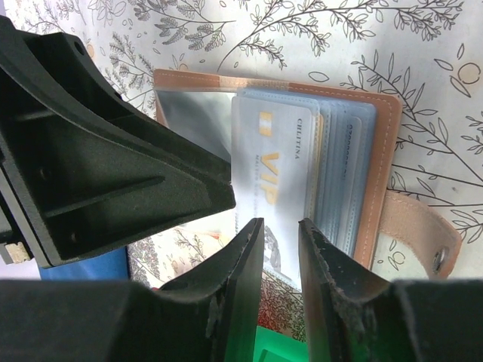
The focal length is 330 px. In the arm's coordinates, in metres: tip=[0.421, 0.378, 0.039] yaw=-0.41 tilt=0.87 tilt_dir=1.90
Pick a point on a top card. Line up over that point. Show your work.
Top card: at (276, 166)
Where the gripper would land: (293, 218)
Gap right in the image ~ -0.009 m
Gap up in the image ~ 0.024 m
Image right, in the arm's axes = (cos(yaw), sin(yaw)) = (cos(-0.41), sin(-0.41)) = (0.917, -0.399)
Image up, in the arm's axes = (-sin(yaw), cos(yaw)) = (0.399, 0.917)
Move = gap right * image right + gap up * image up = -0.009 * (0.917, -0.399) + 0.024 * (0.399, 0.917) = (0.001, 0.026) m
New position = tip + move = (0.421, 0.378) + (0.001, 0.026) = (0.422, 0.404) m
Distance to move = sqrt(0.001**2 + 0.026**2) = 0.026 m
Already lined up (within 0.02 m)? 0.026 >= 0.02, so no
